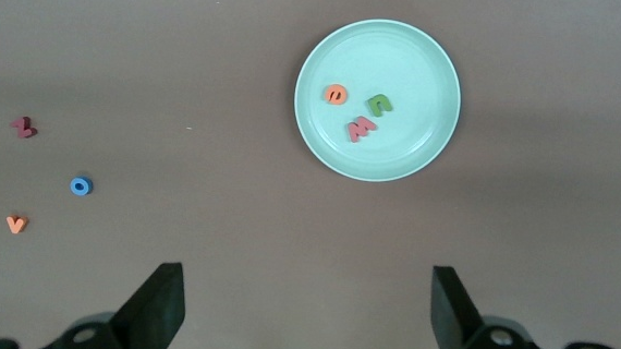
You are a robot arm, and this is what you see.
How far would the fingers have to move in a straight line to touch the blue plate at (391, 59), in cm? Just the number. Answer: 38.0
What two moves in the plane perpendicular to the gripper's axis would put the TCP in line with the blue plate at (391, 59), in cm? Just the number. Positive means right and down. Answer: 7.8, -9.4
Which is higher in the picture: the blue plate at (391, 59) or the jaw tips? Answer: the blue plate at (391, 59)
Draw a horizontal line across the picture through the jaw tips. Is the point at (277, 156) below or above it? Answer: above
